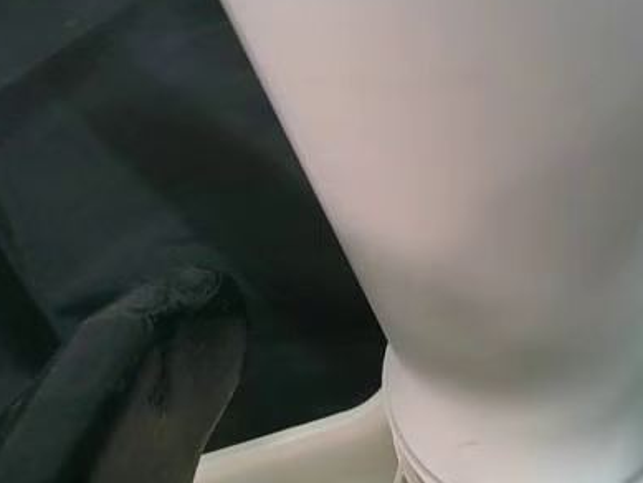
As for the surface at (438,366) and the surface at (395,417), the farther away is the surface at (395,417).
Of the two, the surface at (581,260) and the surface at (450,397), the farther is the surface at (450,397).
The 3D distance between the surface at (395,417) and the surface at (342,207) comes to 49 millimeters.
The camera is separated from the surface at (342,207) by 64 millimeters.
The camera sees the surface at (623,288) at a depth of 64 millimeters.
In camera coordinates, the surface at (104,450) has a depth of 63 millimeters.
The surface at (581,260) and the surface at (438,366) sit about 26 millimeters from each other.
